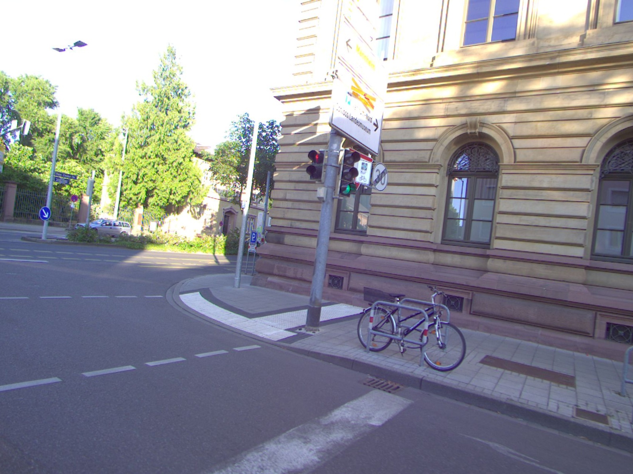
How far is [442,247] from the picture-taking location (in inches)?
366

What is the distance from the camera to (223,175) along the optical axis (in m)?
27.6

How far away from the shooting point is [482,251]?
345 inches

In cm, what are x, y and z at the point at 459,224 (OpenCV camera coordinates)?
(351, -29, 946)

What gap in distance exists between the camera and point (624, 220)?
7.65 m

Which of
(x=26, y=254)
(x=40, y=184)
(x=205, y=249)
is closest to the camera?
(x=26, y=254)

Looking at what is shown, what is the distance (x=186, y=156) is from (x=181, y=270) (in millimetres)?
29535

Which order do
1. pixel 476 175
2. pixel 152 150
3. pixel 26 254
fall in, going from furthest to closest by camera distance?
pixel 152 150 > pixel 26 254 > pixel 476 175

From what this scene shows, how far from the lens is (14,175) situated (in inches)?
1313

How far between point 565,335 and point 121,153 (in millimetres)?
42552

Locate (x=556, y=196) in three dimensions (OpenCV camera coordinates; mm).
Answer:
(4936, -793, 7819)

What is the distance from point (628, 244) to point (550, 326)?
2.25 metres

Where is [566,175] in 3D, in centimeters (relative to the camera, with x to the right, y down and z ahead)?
(509, -120, 776)

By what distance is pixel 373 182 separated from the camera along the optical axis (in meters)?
8.21

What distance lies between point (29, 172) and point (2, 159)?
774cm

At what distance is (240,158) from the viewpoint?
27395 mm

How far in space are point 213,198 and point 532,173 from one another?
45779mm

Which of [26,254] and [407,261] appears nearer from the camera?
[407,261]

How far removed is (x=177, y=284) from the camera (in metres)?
11.8

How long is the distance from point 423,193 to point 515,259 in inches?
100

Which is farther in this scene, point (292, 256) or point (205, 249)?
point (205, 249)

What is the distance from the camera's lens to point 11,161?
33382mm

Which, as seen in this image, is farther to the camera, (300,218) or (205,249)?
(205,249)
